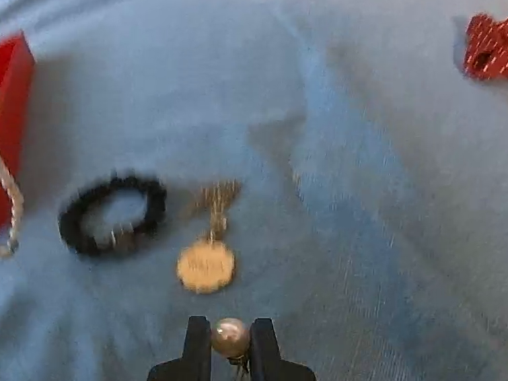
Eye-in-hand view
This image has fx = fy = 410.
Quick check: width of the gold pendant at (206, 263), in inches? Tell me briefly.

1.0 inches or so.

